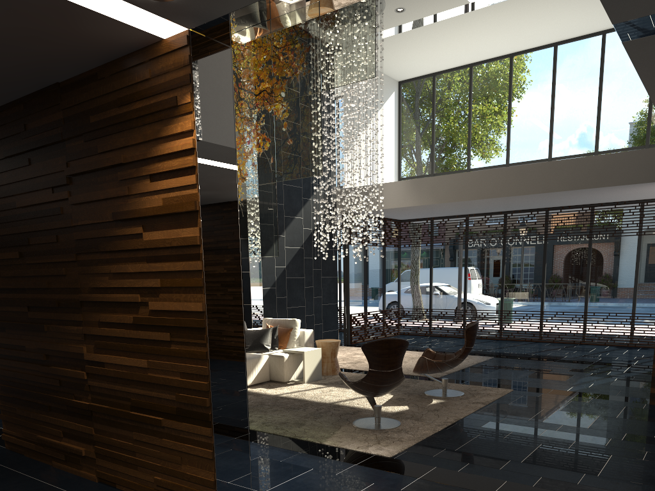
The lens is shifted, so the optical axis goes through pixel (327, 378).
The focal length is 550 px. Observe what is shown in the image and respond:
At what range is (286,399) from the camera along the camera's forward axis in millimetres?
6788

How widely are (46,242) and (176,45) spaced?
1.85 meters

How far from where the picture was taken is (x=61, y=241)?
3.96m

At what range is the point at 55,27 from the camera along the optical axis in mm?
2876

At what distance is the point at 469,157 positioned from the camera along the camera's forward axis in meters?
12.2

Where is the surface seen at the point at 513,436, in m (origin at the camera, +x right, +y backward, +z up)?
(1.72, -5.11, -0.55)

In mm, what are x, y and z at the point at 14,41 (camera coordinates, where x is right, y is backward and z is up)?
(-1718, -3027, 1849)

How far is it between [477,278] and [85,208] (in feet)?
33.6

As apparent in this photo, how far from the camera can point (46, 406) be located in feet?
14.6

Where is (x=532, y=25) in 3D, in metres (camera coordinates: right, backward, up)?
(3.75, -10.09, 6.45)

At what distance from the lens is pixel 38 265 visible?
13.8 ft

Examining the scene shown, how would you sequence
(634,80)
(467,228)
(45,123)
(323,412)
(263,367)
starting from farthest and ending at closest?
1. (467,228)
2. (634,80)
3. (263,367)
4. (323,412)
5. (45,123)

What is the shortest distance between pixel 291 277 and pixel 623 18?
786cm

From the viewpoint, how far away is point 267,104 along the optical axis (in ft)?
13.8

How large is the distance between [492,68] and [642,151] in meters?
4.69

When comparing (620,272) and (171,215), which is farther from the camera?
(620,272)

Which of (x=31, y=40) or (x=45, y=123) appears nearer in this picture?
(x=31, y=40)

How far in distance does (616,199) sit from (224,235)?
31.5 ft

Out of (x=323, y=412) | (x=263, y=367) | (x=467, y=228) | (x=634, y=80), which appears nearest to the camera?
(x=323, y=412)

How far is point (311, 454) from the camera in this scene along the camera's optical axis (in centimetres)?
471

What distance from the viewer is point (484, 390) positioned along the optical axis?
708 cm

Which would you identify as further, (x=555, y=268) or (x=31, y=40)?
(x=555, y=268)

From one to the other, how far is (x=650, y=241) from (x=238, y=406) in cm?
1006
